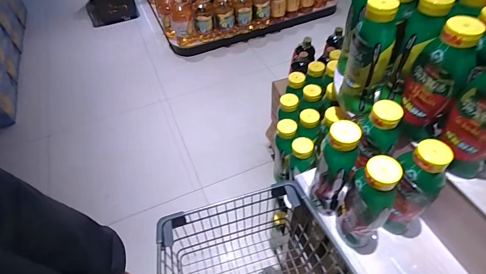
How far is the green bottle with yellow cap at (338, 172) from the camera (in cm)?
62.2
